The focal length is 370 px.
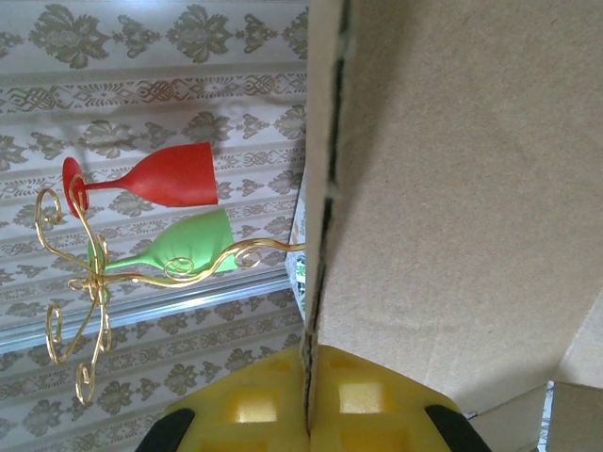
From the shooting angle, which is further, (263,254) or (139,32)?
(263,254)

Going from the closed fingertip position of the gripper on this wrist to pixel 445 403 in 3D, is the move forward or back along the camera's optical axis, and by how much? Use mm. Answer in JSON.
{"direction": "back", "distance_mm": 29}

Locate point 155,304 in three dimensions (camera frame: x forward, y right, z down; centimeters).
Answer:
(87.3, -35.4, 18.8)

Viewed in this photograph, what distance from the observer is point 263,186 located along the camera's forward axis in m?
0.679

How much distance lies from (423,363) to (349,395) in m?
0.078

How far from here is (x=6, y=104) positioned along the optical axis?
41.6cm

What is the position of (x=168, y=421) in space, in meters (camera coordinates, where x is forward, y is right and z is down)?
(0.061, -0.023, 0.033)

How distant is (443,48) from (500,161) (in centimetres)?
3.6

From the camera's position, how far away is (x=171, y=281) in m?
0.450

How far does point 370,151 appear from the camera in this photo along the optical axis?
9.1 centimetres

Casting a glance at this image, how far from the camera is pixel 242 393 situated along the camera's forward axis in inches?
2.79

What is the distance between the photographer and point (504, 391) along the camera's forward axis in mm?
163

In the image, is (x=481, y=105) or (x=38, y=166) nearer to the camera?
(x=481, y=105)

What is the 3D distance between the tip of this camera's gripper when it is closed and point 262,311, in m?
0.866

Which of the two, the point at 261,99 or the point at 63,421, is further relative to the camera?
the point at 63,421

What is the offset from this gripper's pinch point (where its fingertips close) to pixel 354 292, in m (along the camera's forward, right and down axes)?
(0.018, 0.014, -0.015)

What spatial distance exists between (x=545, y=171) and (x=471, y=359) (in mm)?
78

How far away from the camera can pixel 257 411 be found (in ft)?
0.239

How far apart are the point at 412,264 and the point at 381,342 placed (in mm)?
33

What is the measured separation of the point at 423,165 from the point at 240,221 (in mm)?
672

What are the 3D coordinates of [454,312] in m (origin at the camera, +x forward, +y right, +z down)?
(0.126, 0.052, 0.030)

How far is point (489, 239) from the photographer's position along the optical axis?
0.113m

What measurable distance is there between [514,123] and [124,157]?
542mm

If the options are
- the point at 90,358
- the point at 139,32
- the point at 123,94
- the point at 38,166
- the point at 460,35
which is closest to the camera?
the point at 460,35

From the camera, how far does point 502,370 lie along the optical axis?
0.153 metres

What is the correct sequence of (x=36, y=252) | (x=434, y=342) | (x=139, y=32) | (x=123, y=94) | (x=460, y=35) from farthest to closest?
(x=36, y=252) → (x=123, y=94) → (x=139, y=32) → (x=434, y=342) → (x=460, y=35)

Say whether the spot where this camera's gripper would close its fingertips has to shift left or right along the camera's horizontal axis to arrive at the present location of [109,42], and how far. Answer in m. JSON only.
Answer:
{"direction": "left", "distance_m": 0.214}
